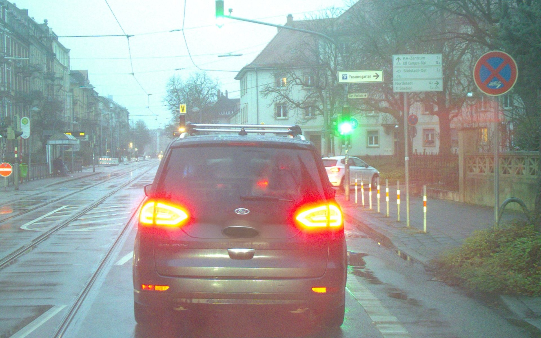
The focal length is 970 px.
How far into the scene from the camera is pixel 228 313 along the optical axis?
24.5 ft

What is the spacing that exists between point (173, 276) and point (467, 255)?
6.49m

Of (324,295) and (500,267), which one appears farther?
(500,267)

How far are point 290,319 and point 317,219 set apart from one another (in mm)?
803

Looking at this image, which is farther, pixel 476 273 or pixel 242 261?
pixel 476 273

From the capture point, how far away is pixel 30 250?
1678 inches

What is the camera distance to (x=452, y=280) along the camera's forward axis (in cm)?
1241

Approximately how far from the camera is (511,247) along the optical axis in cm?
1158

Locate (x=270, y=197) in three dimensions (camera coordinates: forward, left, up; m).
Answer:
(7.55, -0.02, -0.25)

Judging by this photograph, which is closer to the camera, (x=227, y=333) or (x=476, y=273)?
(x=227, y=333)

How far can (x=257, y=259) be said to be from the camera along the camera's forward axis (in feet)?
24.6

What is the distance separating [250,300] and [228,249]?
434mm

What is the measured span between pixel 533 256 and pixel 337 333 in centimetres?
399

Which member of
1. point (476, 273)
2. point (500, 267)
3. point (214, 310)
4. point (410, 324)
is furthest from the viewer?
point (476, 273)

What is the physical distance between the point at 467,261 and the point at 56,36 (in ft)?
108

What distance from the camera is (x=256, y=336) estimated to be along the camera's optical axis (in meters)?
7.51

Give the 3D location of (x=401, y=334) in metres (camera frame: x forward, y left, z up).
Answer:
(8.75, -1.20, -1.52)

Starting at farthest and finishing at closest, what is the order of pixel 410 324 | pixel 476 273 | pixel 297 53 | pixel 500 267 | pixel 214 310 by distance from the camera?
1. pixel 297 53
2. pixel 476 273
3. pixel 500 267
4. pixel 410 324
5. pixel 214 310

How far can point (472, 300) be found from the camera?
1090 cm

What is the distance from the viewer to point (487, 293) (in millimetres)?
10800

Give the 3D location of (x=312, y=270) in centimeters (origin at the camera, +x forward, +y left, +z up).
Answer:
(752, -34, -81)

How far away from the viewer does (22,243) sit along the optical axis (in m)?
42.5

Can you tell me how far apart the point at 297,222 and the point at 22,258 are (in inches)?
1450
